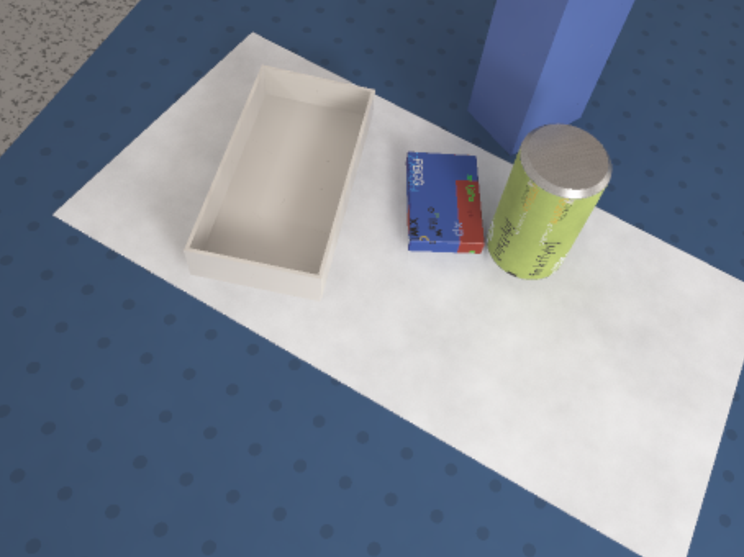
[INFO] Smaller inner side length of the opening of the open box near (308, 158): 9.3 centimeters
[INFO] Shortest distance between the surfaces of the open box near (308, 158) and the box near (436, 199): 3.9 centimeters
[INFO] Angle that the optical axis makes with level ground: 61 degrees
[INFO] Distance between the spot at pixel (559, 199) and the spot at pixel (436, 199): 13.6 centimeters
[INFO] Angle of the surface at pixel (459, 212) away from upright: 90 degrees
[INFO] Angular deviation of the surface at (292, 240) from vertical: 90 degrees
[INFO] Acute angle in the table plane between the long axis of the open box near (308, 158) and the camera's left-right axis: 78 degrees
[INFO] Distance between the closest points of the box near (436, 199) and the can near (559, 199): 0.5 centimeters
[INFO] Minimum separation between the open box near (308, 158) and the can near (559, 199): 11.8 centimeters
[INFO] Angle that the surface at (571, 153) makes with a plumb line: 90 degrees
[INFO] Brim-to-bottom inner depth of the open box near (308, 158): 3.2 centimeters
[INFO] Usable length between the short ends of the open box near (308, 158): 18.6 centimeters
